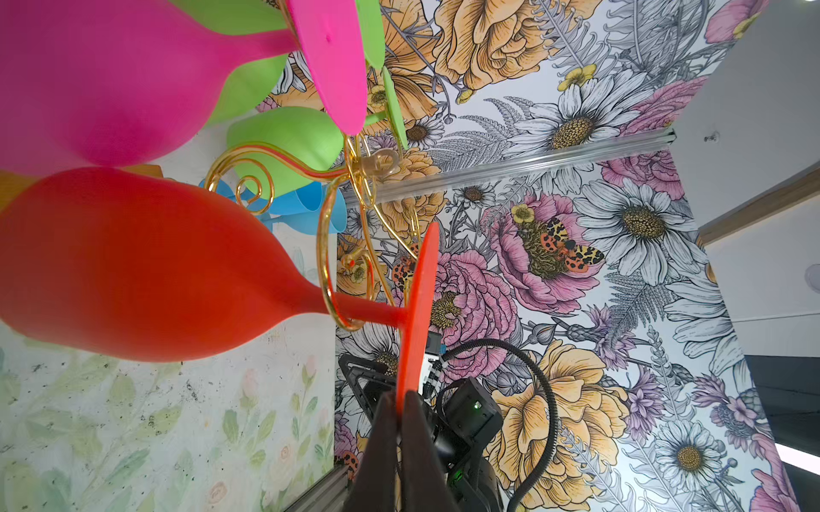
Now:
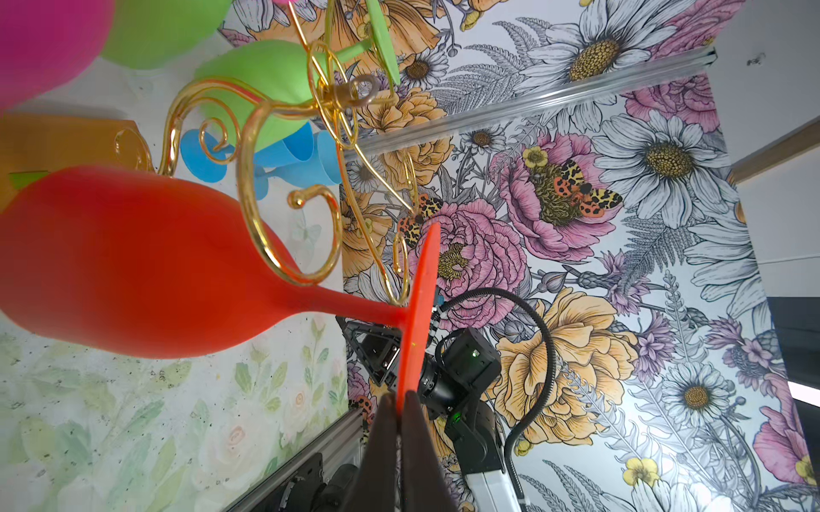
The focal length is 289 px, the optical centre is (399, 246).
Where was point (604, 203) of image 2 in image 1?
[588, 259]
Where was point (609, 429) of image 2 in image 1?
[605, 493]
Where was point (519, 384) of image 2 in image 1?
[513, 441]
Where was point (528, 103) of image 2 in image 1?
[515, 166]
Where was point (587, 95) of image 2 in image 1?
[568, 161]
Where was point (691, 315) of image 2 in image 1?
[676, 371]
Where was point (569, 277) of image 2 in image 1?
[558, 329]
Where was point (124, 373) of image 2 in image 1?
[114, 418]
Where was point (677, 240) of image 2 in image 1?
[657, 297]
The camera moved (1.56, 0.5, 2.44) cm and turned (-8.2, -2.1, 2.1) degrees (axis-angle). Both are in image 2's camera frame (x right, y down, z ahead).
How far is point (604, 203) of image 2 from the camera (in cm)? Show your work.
Match in image 1: (588, 259)
Lens distortion: small
Without the rotation = (588, 259) rotated by (8.2, 2.1, -2.1) degrees = (604, 210)
Shift in y = 210 - 203 = 7 px, too small to triangulate
Estimated depth ≈ 70.6 cm
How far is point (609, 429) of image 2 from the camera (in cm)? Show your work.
Match in image 1: (605, 493)
Lens distortion: small, but non-square pixels can throw off triangulation
Estimated depth ≈ 64.5 cm
